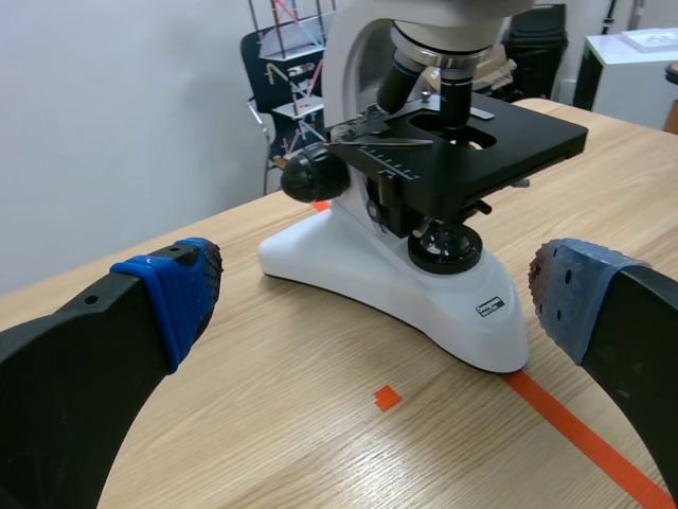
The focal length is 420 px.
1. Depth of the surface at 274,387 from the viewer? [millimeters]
Roughly 370 mm from the viewpoint.
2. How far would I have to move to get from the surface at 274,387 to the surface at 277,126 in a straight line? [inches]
It comes to 47.9 in.
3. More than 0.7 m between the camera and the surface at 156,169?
Yep.
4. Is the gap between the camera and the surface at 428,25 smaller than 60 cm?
Yep.
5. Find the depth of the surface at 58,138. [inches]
Its depth is about 47.0 in.
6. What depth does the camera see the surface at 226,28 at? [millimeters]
It's roughly 1350 mm from the lens.
